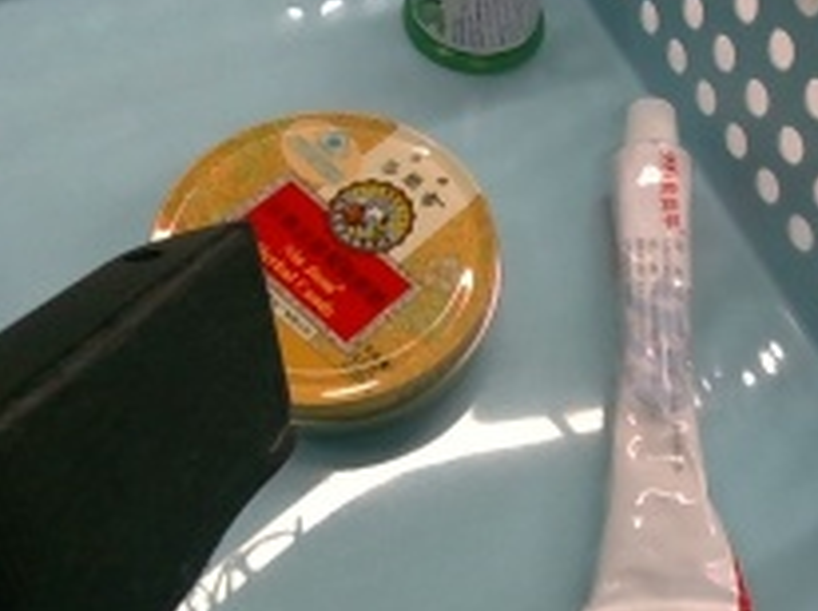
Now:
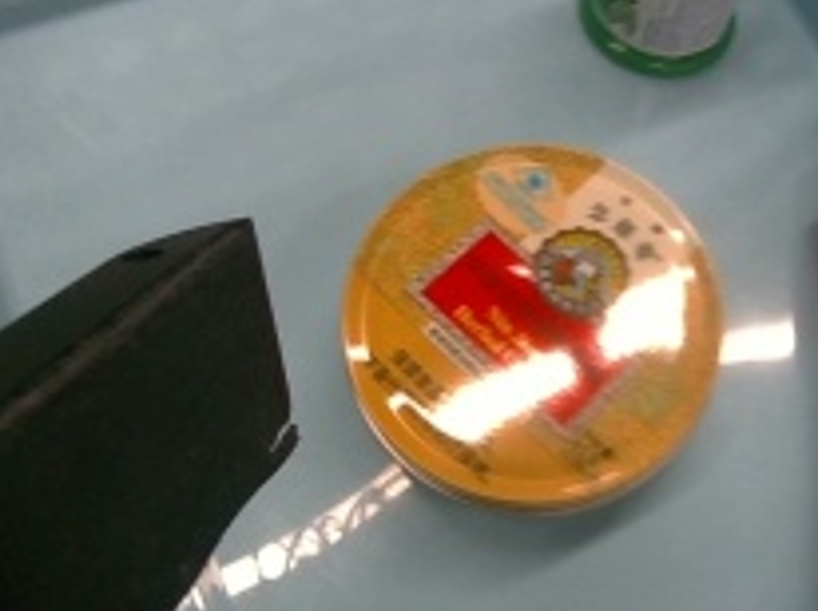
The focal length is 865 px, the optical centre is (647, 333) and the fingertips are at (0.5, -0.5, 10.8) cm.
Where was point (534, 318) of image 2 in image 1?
[325, 253]
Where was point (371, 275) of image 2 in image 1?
[178, 217]
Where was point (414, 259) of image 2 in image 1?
[219, 204]
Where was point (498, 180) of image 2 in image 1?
[301, 141]
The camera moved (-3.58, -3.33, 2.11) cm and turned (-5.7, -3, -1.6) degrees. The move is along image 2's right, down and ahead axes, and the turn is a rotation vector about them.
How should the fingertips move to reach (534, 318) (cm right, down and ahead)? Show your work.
Same point in image 1: (325, 253)
Lens distortion: small
Corrected for the turn = (325, 253) rotated by (5.7, 3, 1.6) degrees = (375, 159)
Disparity in x = 375 - 534 = -159 px
Pixels from centre = 375 - 647 = -272 px
Depth = (focal length * move right - pixels from centre * move ahead) / disparity = (865 * (-3.58) - (-272) * 2.11) / (-159) = (-3096.7 - (-573.92)) / (-159) = -2522.78 / (-159) = 15.9 cm
Right of the camera = (x - centre x) * depth / focal length = (534 - 647) * 15.9 / 865 = -2.1 cm
Down from the camera = (y - centre y) * depth / focal length = (318 - 333) * 15.9 / 865 = -0.3 cm
Offset = (right, down, depth) - fingertips = (-2.1, -0.3, 15.9) - (0.5, -0.5, 10.8) = (-2.6, 0.2, 5.1) cm
Between the fingers? no
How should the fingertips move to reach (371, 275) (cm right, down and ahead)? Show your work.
Same point in image 1: (178, 217)
Lens distortion: small
Corrected for the turn = (178, 217) rotated by (5.7, 3, 1.6) degrees = (231, 120)
Disparity in y = 120 - 275 = -155 px
Pixels from centre = 120 - 333 = -213 px
Depth = (focal length * move down - pixels from centre * move ahead) / disparity = (865 * (-3.33) - (-213) * 2.11) / (-155) = (-2880.45 - (-449.43)) / (-155) = -2431.02 / (-155) = 15.7 cm
Right of the camera = (x - centre x) * depth / focal length = (371 - 647) * 15.7 / 865 = -5.0 cm
Down from the camera = (y - centre y) * depth / focal length = (275 - 333) * 15.7 / 865 = -1.1 cm
Offset = (right, down, depth) - fingertips = (-5.0, -1.1, 15.7) - (0.5, -0.5, 10.8) = (-5.5, -0.6, 4.9) cm
Between the fingers? no
